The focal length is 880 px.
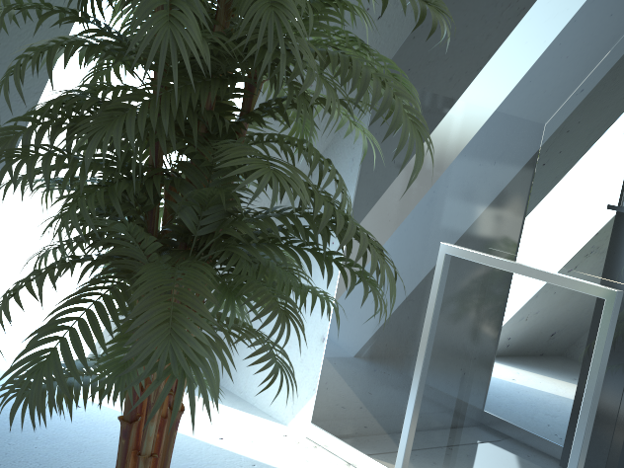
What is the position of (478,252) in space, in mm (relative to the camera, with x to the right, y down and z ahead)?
(490, 54, 2558)

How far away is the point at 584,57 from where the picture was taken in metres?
2.48

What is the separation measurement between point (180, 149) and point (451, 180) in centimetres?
131

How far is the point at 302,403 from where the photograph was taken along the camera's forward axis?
3329mm

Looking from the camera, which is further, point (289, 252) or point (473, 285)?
point (473, 285)

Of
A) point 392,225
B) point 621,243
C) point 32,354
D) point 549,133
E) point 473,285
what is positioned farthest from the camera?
point 392,225

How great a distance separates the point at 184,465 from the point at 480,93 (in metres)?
1.52

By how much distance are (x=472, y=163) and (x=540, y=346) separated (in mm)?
629

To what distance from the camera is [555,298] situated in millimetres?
2479

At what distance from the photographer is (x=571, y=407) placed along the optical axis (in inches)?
94.7

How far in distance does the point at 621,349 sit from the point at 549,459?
15.5 inches

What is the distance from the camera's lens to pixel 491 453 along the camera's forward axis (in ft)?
8.56

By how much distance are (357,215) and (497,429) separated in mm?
954

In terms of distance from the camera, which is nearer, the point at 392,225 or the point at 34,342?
the point at 34,342

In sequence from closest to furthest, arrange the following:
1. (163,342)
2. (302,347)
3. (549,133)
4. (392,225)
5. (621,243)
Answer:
(163,342), (621,243), (549,133), (392,225), (302,347)

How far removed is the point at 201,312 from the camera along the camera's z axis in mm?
1419

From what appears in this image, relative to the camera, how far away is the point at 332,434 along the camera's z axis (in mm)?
3180

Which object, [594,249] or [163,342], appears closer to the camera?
[163,342]

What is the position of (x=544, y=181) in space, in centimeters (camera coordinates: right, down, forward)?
(68, -16, 255)

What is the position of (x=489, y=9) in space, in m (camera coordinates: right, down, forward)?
(0.56, -0.71, 2.77)

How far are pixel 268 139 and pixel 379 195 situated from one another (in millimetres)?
1359

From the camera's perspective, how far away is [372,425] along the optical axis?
302 centimetres

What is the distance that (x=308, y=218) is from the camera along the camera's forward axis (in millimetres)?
1617
